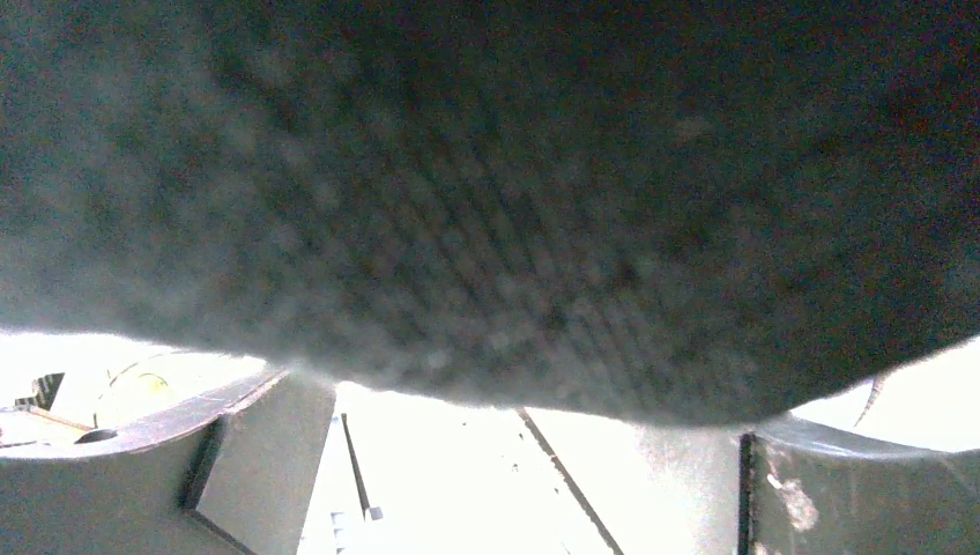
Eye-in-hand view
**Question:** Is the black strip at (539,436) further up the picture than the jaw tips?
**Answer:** No.

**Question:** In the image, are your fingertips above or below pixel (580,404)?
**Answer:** In the image, the fingertips are above pixel (580,404).

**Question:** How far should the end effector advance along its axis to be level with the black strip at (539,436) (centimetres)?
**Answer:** Around 8.2 cm to go.

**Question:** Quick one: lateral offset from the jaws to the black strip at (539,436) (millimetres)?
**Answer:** It's 48 mm right.

